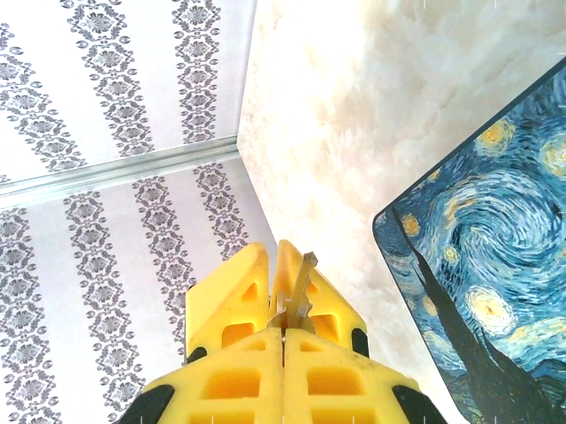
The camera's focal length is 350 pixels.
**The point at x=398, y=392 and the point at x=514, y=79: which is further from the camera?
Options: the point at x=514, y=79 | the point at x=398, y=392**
the point at x=514, y=79

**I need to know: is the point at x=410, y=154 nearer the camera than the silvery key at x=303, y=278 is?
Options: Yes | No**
No

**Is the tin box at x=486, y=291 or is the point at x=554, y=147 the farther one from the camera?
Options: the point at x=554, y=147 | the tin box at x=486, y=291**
the tin box at x=486, y=291

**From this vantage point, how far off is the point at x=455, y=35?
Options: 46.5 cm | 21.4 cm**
21.4 cm

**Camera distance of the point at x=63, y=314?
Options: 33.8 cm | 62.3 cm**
62.3 cm

